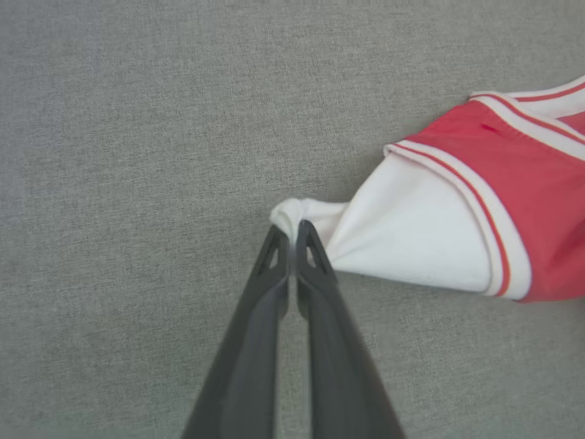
Comparing the spot at pixel (476,80) and the white sleeve near (415,243), the more distant object is the spot at pixel (476,80).
Depth-wise, of the spot at pixel (16,158) and the spot at pixel (400,60), the nearer is the spot at pixel (16,158).
The spot at pixel (279,138) is at a depth of 164 mm.
A straight line from the white sleeve near (415,243) to the spot at pixel (68,92) would be 196 mm long.
The spot at pixel (109,155) is at a depth of 151 mm.
